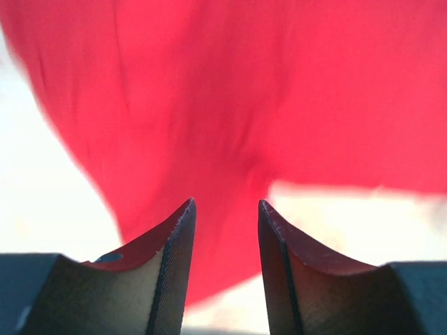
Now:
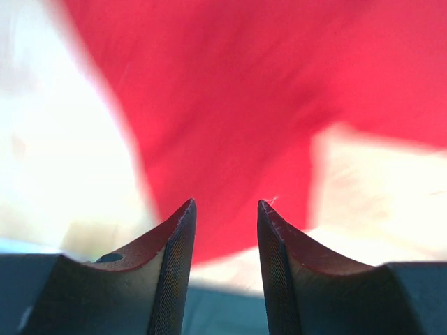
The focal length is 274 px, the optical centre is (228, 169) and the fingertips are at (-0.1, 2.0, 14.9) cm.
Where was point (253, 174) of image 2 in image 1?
[217, 229]
